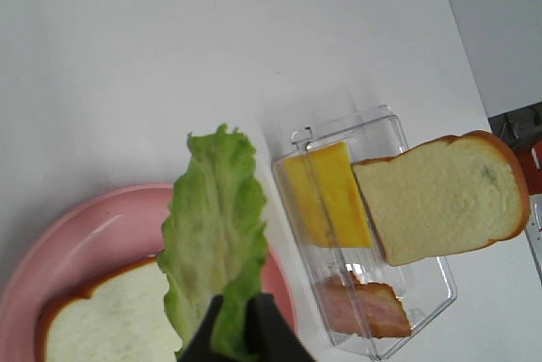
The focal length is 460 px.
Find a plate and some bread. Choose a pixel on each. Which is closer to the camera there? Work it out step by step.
Plate: pixel (114, 230), depth ~ 31.0 cm
Bread: pixel (449, 197), depth ~ 40.6 cm
Comparison: 31.0 < 40.6
Closer: plate
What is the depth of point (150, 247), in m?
0.323
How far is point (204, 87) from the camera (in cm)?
38.1
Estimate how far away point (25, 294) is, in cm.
26.9
